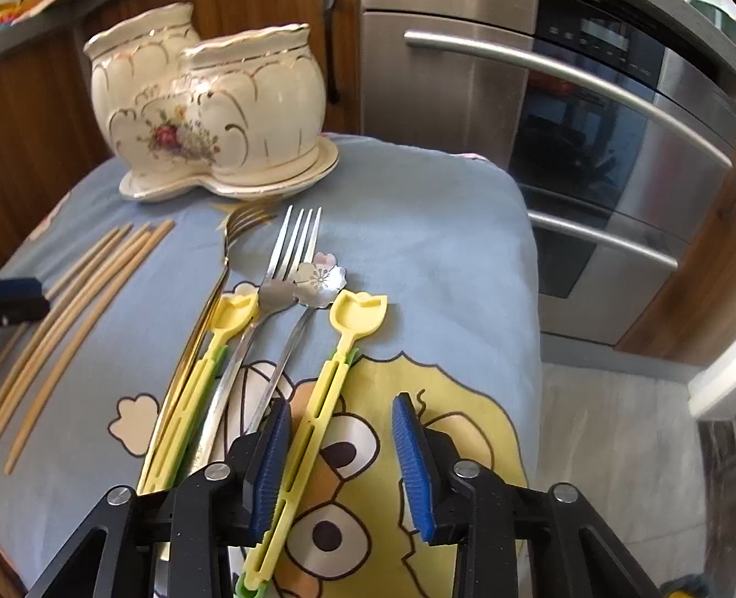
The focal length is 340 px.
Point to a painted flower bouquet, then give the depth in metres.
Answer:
(168, 136), 0.176 metres

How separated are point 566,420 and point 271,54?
809 mm

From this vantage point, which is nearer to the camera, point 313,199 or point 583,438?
point 313,199

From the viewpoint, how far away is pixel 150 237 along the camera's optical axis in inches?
7.70

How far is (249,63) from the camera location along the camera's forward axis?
142mm

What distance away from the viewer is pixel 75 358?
0.133m

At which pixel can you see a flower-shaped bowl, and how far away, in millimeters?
[320,280], 166 millimeters

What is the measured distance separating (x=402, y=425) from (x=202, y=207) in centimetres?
20.6

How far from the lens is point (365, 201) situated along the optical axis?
0.219 m

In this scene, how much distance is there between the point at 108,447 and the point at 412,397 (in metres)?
0.136

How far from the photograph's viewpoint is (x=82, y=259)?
183 mm

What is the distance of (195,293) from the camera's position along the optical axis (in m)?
0.166

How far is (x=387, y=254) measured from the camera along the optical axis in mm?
186

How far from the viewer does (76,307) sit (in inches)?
5.97

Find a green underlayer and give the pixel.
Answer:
[249,593]

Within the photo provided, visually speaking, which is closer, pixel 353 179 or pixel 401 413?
pixel 401 413

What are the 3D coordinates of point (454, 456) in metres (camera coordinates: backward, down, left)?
(-0.085, 0.043, -0.025)

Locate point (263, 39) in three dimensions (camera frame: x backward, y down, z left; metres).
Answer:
(-0.135, -0.139, 0.051)

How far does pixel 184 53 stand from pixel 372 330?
187mm

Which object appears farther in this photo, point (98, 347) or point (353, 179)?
point (353, 179)
